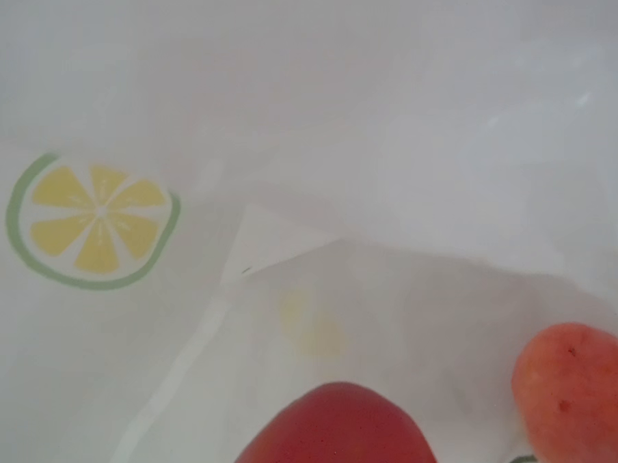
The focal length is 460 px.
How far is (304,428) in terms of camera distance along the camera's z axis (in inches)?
3.42

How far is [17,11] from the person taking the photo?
27.4 centimetres

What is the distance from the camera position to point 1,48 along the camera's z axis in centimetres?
26.9

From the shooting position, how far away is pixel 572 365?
0.499 ft

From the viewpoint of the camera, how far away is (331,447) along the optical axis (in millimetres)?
84
